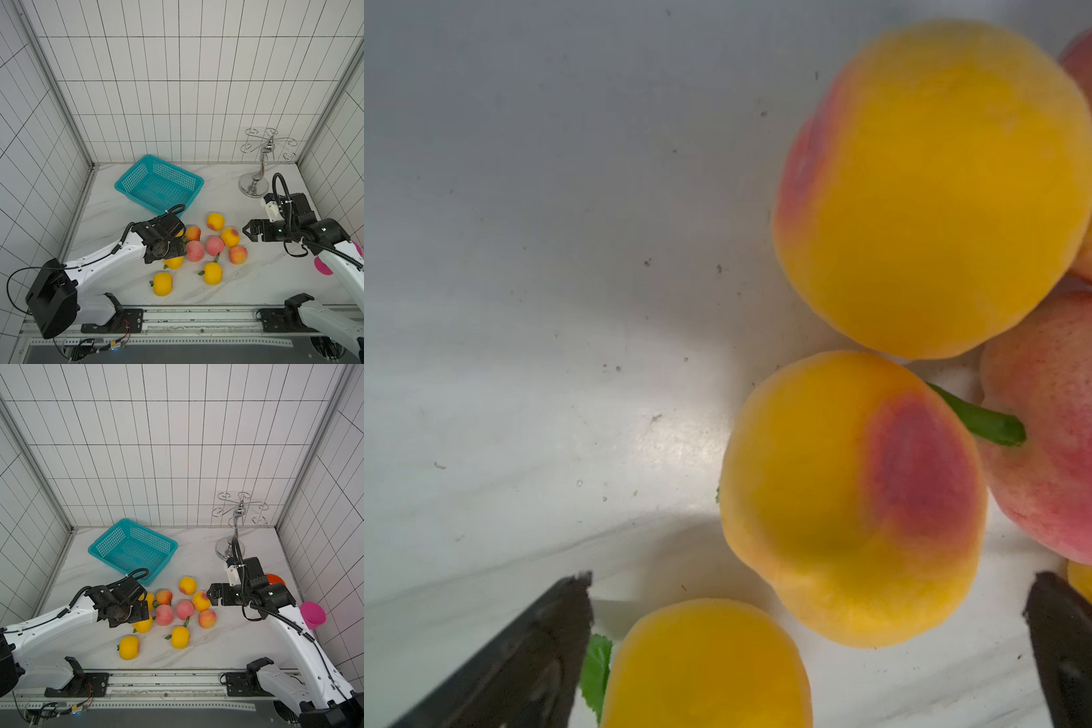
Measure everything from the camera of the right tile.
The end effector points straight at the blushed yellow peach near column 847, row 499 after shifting 0.5 in to the right and 0.3 in up.
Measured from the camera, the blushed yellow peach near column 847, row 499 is 4.2 in away.
